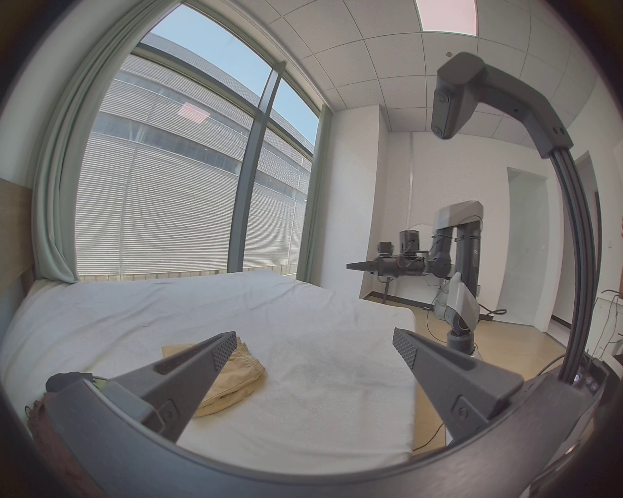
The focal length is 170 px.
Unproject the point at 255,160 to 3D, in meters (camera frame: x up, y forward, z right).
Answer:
(0.856, 1.462, -0.534)

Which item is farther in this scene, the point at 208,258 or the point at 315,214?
the point at 315,214

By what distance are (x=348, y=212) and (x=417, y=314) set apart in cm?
174.8

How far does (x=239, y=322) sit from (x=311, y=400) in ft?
1.498

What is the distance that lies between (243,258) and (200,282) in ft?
1.816

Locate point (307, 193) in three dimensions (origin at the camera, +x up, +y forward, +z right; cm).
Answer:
(81.3, 235.6, -5.5)

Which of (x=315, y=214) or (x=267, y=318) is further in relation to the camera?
(x=315, y=214)

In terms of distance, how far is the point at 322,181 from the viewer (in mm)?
2276

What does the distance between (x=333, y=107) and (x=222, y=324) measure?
3135 mm

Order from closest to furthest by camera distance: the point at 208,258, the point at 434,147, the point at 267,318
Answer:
1. the point at 267,318
2. the point at 208,258
3. the point at 434,147

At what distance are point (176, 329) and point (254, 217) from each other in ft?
4.451

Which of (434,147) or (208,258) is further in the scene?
(434,147)

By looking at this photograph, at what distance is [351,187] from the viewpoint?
2122 mm

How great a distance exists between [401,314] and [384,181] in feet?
6.997

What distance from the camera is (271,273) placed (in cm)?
165.5

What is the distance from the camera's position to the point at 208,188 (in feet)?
4.160

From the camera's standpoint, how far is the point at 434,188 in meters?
2.213

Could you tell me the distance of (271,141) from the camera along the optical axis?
172.0 centimetres

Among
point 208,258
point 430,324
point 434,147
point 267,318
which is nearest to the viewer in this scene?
point 267,318

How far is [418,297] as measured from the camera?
2.313 metres

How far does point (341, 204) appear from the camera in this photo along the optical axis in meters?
2.180

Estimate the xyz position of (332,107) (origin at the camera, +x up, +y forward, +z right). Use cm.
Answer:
(229.1, 220.8, 33.7)

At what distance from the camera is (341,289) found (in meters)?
2.166
